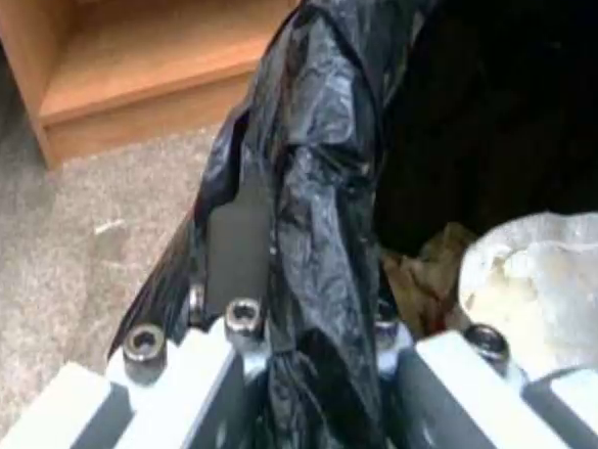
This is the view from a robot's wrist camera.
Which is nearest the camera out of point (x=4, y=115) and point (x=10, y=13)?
point (x=10, y=13)
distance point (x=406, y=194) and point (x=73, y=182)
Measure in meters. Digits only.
0.585
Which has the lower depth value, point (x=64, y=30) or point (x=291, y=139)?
point (x=291, y=139)
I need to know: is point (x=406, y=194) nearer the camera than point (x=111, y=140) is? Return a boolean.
True
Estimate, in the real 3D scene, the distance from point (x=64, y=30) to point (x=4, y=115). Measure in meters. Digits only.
0.156
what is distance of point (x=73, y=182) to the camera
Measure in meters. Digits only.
0.675
